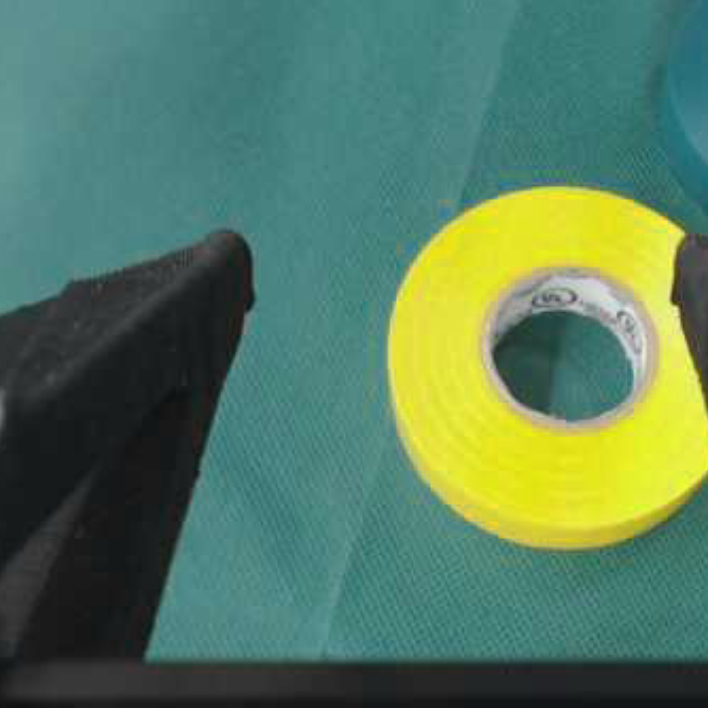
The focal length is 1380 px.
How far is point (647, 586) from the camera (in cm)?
28.1
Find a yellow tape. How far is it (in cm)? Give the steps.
Position in the image: (547, 484)
Edge pixels: (517, 194), (573, 548)
Size in pixels = sqrt((573 - 517)^2 + (548 - 194)^2) = 358 px
Actual size: about 7.5 cm
Distance from the camera = focal length * actual size / size in pixels = 1380 * 7.5 / 358 = 28.9 cm
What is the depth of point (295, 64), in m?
0.335
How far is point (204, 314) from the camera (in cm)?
14.2
